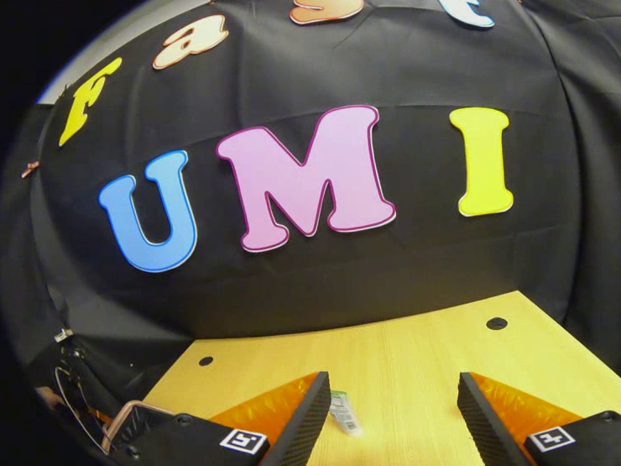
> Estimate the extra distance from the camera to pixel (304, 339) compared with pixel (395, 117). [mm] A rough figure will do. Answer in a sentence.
Relative to the camera, pixel (304, 339) is deeper than pixel (395, 117) by 204 millimetres.
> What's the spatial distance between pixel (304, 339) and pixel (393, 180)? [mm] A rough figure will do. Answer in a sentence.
The distance separating pixel (304, 339) and pixel (393, 180) is roughly 540 millimetres.
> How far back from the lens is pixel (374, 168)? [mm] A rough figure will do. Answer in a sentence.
The distance between the lens and pixel (374, 168) is 542 millimetres.
